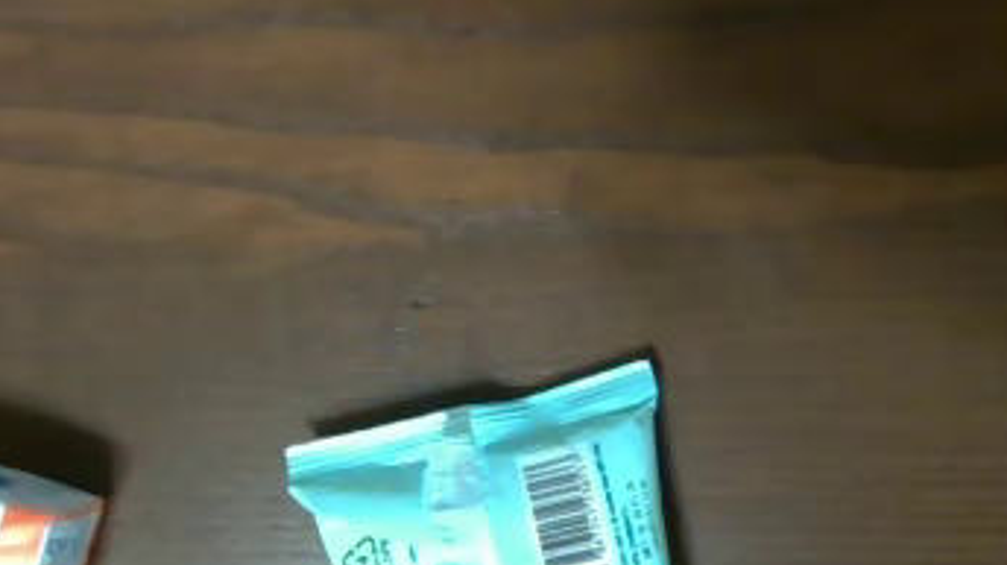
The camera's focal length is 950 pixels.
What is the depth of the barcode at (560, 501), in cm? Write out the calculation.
True size ≈ 2.3 cm
Endpoints: (551, 458), (575, 564)
Size in the image = √((575 − 551)² + (564 − 458)²) = 109 px
Depth = focal length × true size ÷ size in the image = 950 × 2.3 ÷ 109 = 20.0 cm
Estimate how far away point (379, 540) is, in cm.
20.8
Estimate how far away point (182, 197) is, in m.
0.230
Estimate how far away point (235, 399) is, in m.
0.232
